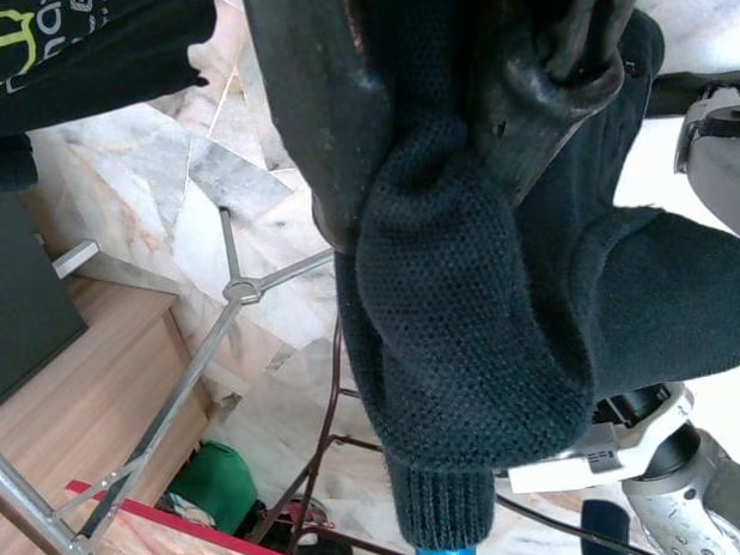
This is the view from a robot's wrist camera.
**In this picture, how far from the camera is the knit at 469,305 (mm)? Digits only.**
64

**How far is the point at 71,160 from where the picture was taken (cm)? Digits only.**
114.9

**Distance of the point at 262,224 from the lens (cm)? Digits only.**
113.1

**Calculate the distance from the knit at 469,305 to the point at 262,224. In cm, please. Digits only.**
110.8

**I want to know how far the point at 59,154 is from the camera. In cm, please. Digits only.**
114.8

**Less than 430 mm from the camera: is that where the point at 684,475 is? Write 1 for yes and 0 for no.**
1

